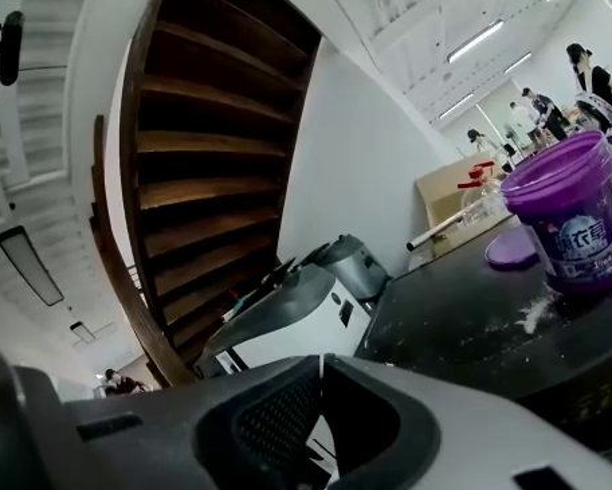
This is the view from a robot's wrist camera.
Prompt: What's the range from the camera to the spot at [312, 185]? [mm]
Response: 1717 mm

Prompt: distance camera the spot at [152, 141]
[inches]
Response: 32.3 in

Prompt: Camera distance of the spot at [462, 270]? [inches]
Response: 16.3 in

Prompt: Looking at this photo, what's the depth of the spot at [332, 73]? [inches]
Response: 54.1 in

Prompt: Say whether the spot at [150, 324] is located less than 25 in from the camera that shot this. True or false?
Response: false

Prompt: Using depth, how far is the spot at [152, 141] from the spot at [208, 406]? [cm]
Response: 119.6 cm

